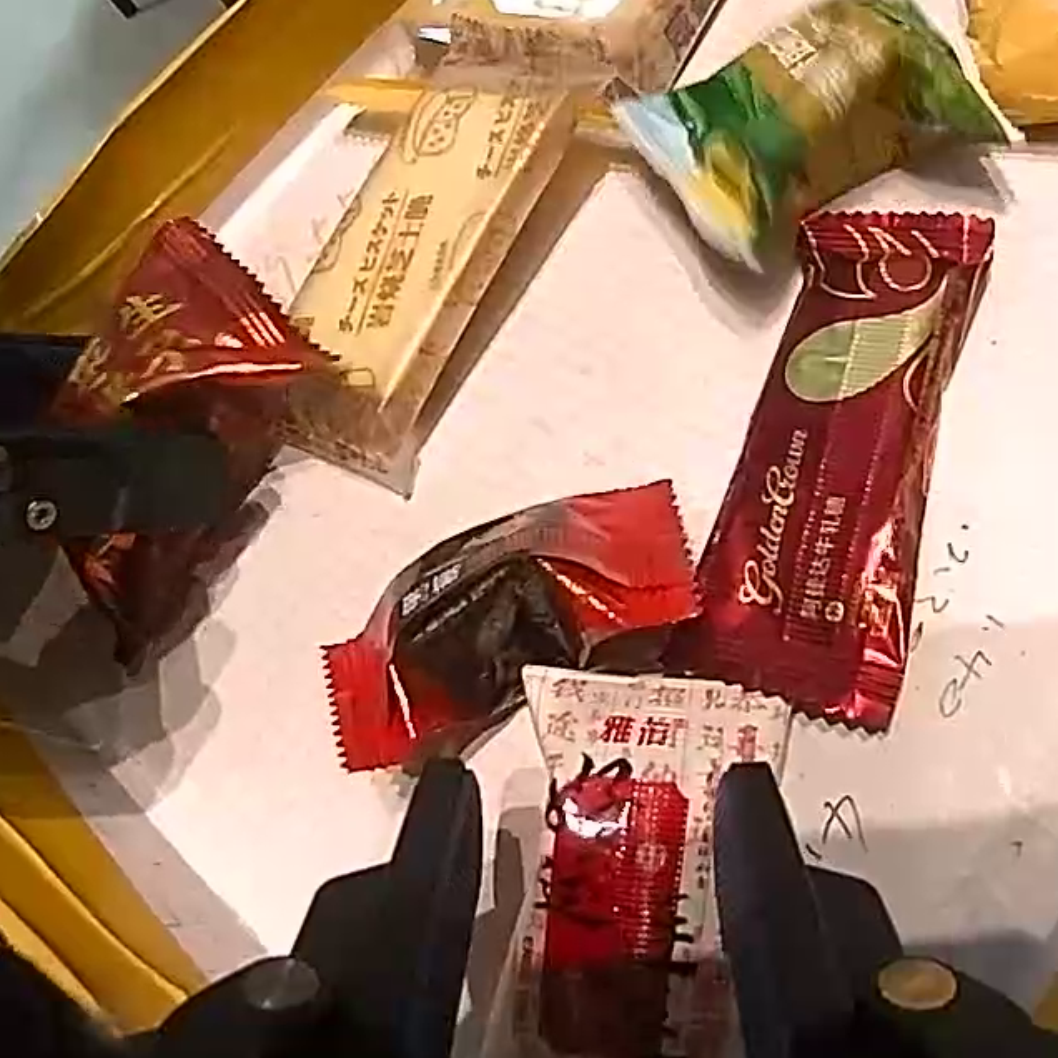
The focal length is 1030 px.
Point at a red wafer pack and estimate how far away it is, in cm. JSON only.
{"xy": [814, 553], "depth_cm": 14.3}
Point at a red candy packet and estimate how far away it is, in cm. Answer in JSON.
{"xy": [193, 351], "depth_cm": 16.8}
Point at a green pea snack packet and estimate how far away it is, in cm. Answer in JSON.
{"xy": [832, 103], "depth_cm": 15.8}
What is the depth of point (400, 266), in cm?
18.3
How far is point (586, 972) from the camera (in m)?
0.125
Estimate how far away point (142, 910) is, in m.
0.147
